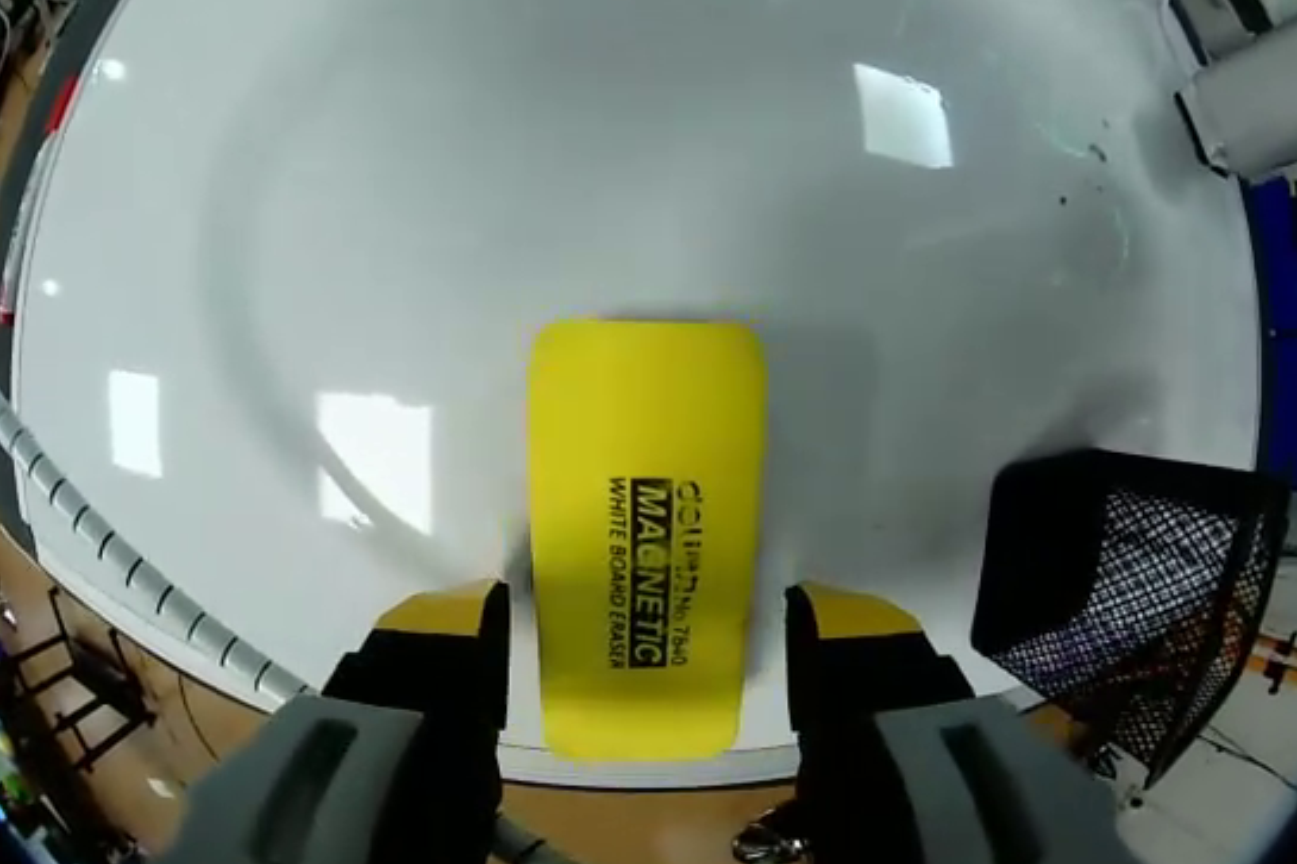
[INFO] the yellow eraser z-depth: 10.2 cm
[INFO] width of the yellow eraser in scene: 4.8 cm
